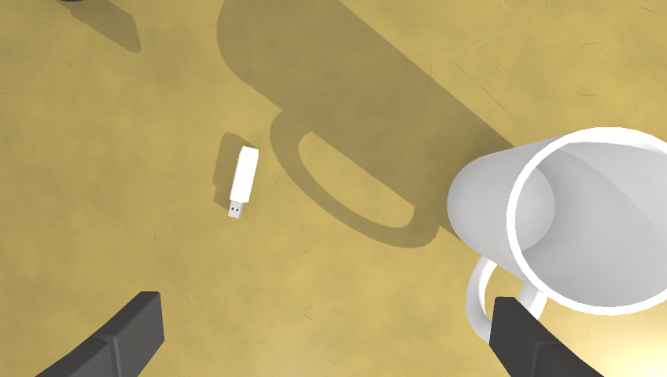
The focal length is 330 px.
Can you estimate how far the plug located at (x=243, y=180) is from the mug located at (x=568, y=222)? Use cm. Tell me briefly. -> Roughly 21.0cm in a straight line.
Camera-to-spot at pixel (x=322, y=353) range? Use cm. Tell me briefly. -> I'd say 24.1cm.
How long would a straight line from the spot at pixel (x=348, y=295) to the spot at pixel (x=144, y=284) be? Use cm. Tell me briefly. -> Straight line: 15.8cm.
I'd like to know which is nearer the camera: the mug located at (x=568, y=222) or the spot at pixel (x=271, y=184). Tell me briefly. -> It's the mug located at (x=568, y=222).
